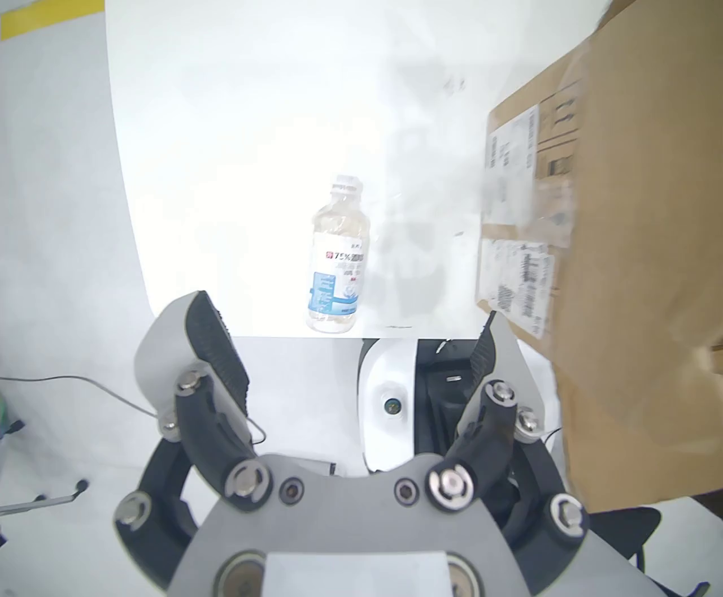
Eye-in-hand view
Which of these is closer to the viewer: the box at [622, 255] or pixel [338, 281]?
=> box at [622, 255]
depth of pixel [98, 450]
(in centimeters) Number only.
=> 124.6
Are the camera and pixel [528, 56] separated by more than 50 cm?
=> No.
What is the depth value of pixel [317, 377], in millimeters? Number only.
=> 1124
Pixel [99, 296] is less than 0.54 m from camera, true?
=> No.
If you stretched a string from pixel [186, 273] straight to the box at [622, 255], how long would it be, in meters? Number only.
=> 0.444
